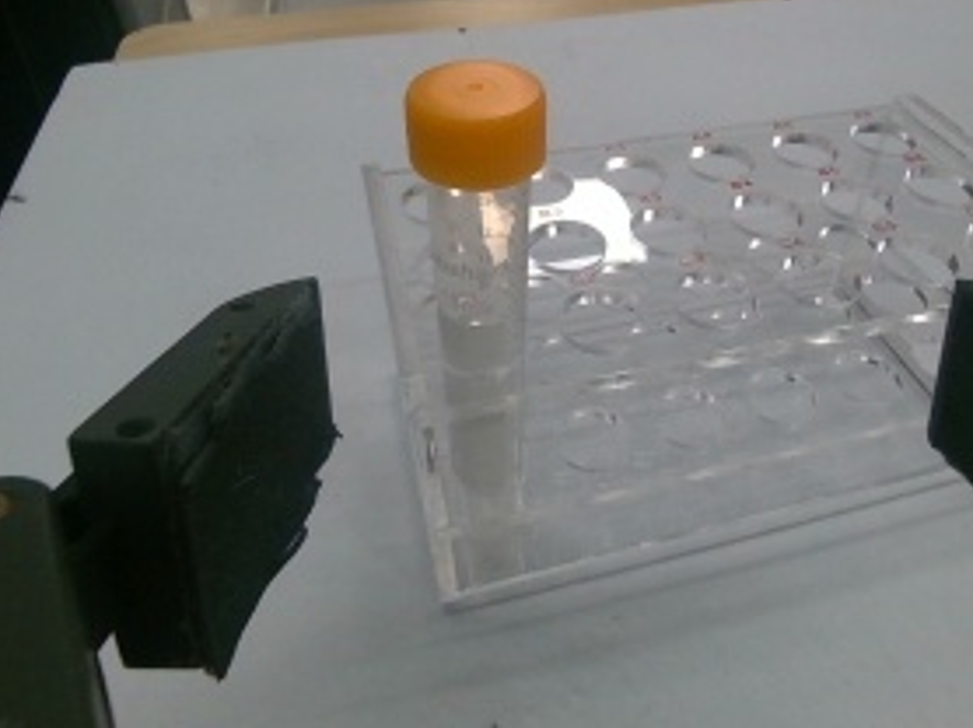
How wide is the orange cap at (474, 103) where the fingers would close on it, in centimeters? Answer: 1.9 centimeters.
